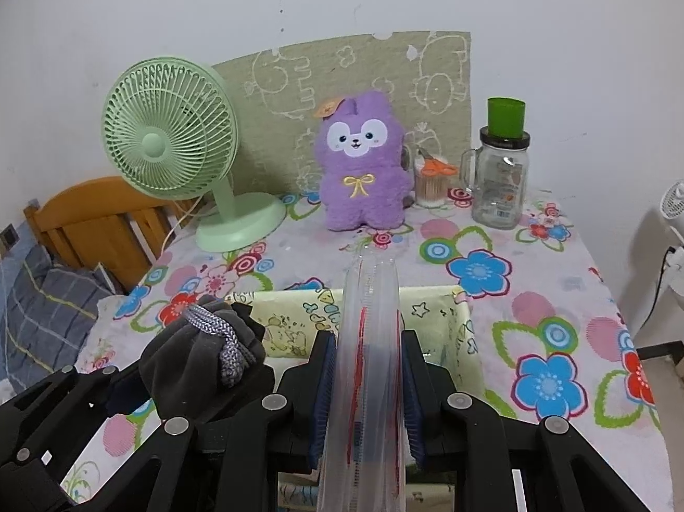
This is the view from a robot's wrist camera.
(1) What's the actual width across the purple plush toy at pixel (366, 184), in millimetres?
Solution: Best guess: 120 millimetres.
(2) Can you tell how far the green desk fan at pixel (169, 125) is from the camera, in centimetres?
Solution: Approximately 31.2 centimetres.
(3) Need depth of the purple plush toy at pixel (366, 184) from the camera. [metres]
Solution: Close to 0.443 metres.
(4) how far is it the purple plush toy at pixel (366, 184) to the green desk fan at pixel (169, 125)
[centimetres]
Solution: Around 27.8 centimetres, point to point.
